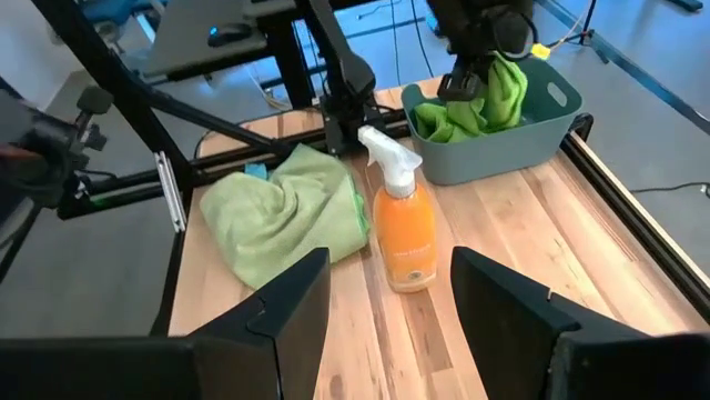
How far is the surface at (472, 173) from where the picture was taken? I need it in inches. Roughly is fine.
25 in, roughly.

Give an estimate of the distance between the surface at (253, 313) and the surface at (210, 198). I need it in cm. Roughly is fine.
About 66 cm, straight-line.

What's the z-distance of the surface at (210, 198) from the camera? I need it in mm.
That's 670 mm.

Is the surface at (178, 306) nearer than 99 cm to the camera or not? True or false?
true

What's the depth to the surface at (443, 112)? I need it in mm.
About 629 mm.

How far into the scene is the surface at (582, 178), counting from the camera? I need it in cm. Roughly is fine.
Its depth is about 62 cm.

